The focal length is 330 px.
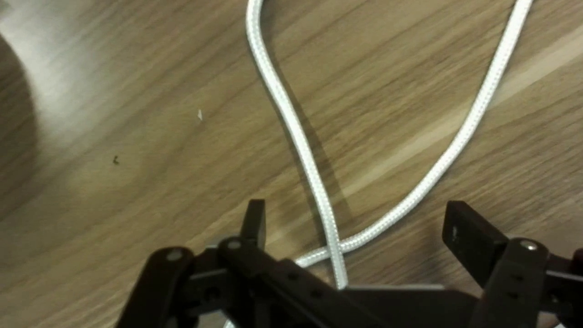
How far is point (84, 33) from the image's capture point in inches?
6.22

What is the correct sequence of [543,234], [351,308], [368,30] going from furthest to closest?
1. [543,234]
2. [368,30]
3. [351,308]

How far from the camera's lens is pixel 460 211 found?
14.5 centimetres

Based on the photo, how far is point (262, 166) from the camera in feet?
0.564

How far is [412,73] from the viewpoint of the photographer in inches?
6.46

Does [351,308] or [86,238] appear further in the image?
[86,238]

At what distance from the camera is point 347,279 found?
186 mm

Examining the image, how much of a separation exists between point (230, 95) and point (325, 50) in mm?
51

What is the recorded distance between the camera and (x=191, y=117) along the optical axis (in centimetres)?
16.6

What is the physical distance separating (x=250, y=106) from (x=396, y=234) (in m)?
0.103

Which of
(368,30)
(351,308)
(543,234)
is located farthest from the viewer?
(543,234)

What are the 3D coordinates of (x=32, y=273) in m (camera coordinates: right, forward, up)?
(-0.142, 0.182, -0.058)

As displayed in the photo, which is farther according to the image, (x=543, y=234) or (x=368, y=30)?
(x=543, y=234)

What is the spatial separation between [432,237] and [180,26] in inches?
6.61

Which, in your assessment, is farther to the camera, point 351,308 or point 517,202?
point 517,202

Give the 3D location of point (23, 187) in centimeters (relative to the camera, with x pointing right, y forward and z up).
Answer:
(-13.9, 17.2, -1.1)

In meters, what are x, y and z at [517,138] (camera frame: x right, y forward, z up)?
(0.115, 0.172, 0.014)

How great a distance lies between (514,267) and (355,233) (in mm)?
89

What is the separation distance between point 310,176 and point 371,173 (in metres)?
0.033

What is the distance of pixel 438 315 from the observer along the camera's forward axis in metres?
0.086

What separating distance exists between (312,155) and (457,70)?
0.270 ft

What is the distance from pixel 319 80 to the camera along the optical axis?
16.4cm

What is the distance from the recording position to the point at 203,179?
173mm
